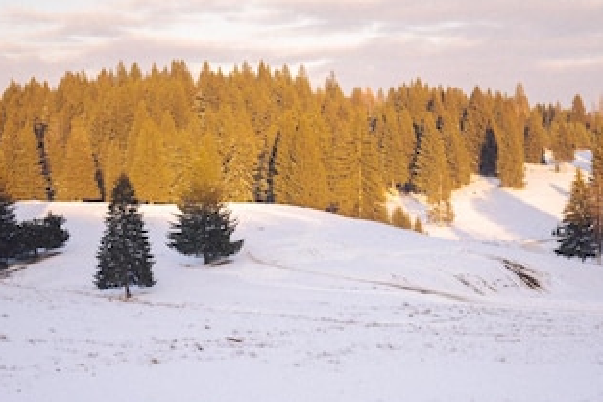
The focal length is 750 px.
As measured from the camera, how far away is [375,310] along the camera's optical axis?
42.8 m

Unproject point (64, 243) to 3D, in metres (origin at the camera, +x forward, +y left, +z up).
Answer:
(63.30, 19.62, -3.53)

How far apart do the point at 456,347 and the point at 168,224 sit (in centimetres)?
4277

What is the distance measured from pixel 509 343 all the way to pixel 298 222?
127 ft

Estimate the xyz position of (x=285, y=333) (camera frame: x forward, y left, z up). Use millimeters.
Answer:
(34259, 726, -6039)

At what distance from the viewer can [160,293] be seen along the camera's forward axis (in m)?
49.9

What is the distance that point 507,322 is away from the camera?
129 ft

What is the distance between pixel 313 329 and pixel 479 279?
23.0m

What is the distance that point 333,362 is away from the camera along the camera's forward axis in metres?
27.7

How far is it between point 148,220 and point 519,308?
37.2 meters

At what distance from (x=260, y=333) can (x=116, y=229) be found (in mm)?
19412

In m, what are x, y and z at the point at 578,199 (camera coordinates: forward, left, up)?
(77.20, -28.81, 0.17)

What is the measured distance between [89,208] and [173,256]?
19.5 metres

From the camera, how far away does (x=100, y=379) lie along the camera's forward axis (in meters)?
23.9

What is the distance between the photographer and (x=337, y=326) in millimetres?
37256

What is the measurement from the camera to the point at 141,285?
168 ft

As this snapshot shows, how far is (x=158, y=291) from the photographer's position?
50.5m

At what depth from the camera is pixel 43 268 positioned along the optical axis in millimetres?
57987
